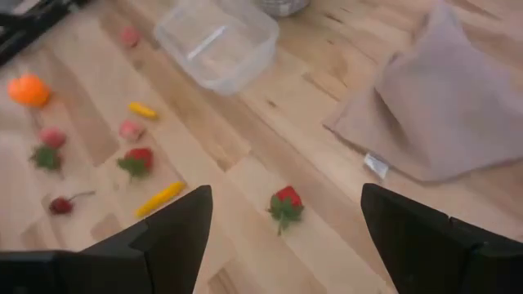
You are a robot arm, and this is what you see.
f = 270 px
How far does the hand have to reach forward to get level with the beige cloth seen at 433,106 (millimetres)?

143 mm in the pointing direction.

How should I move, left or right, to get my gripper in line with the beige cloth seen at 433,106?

Right.

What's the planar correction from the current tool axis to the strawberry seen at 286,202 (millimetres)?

The gripper should go 12 mm right and 85 mm down.

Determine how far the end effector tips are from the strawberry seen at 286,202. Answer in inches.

Approximately 6.1 in.

